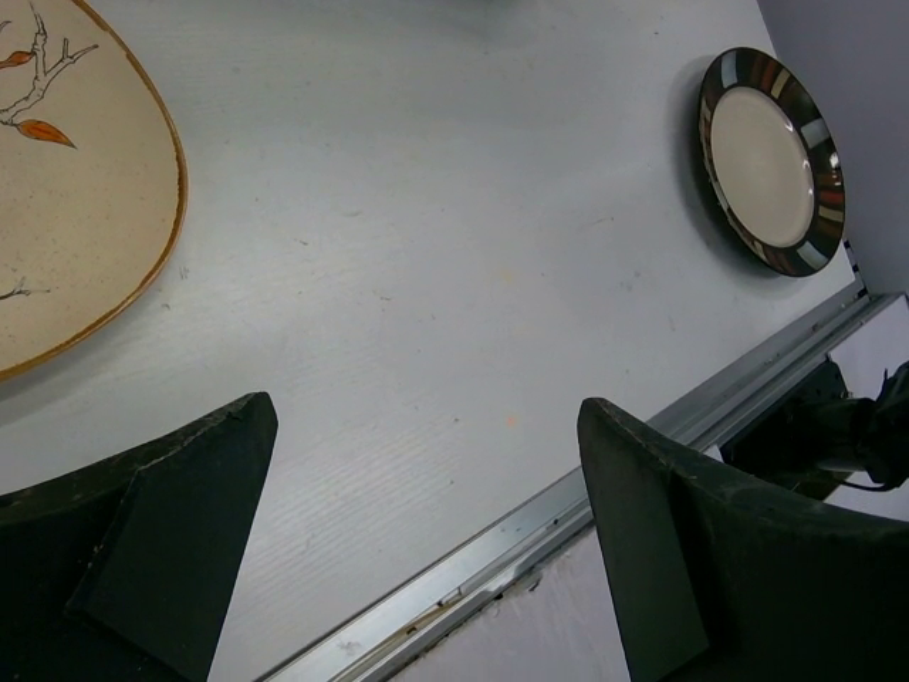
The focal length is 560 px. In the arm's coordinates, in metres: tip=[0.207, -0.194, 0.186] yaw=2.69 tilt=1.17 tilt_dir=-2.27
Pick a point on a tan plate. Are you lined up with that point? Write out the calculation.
Tan plate: at (93, 192)
Spot straight below the gripper: (272, 436)
Offset right in the image ≈ -0.096 m
Offset up in the image ≈ 0.111 m
Image right, in the arm's axes = (cos(yaw), sin(yaw)) = (cos(2.69), sin(2.69)) = (-0.900, 0.436)
Image up, in the arm's axes = (-sin(yaw), cos(yaw)) = (-0.436, -0.900)
Move = offset right × image right + offset up × image up = -0.096 × (-0.900, 0.436) + 0.111 × (-0.436, -0.900) = (0.038, -0.142) m
New position = tip + move = (0.207, -0.194) + (0.038, -0.142) = (0.245, -0.336) m
Distance to move = √(0.038² + (-0.142)²) = 0.147 m
Lined up (within 0.02 m)? 0.147 ≥ 0.02, so no
